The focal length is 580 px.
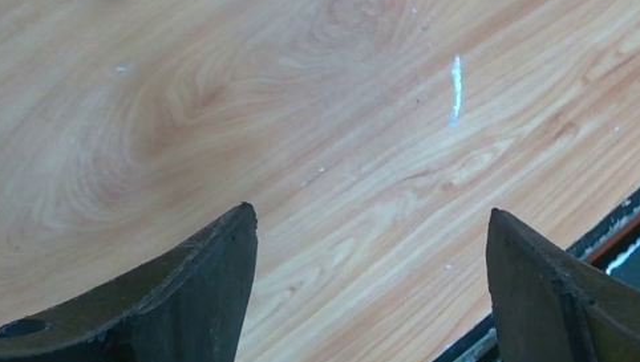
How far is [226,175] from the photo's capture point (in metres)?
0.246

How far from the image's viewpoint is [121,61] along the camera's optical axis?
8.91 inches

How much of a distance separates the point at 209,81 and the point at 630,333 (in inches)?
7.67

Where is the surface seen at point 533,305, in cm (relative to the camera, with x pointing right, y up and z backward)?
(4.0, -2.3, -10.5)

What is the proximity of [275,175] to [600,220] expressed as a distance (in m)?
0.183

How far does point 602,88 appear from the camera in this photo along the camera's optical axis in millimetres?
286

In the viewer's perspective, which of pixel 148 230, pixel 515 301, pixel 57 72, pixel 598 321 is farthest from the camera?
pixel 148 230

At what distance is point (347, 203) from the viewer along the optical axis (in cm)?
26.3

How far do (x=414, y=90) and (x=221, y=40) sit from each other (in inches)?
3.49

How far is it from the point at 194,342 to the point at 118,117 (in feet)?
0.497

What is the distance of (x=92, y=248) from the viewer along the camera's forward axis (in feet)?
0.783

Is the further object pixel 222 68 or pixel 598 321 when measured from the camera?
pixel 222 68

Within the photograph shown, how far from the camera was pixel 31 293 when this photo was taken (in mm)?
237

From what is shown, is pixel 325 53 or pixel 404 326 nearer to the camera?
pixel 325 53

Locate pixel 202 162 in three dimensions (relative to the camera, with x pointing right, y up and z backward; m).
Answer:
(-0.048, 0.008, -0.243)

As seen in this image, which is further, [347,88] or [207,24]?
[347,88]

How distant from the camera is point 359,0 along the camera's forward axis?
0.244 metres

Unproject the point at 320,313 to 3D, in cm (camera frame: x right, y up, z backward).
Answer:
(0.1, -6.2, -27.2)

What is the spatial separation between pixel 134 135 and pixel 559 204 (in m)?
0.211

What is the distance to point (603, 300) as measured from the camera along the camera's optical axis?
3.37 inches

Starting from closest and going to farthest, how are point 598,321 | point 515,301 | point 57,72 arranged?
point 598,321 < point 515,301 < point 57,72

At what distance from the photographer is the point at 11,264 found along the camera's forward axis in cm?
23.2

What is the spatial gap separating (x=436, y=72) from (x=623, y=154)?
12.4 centimetres
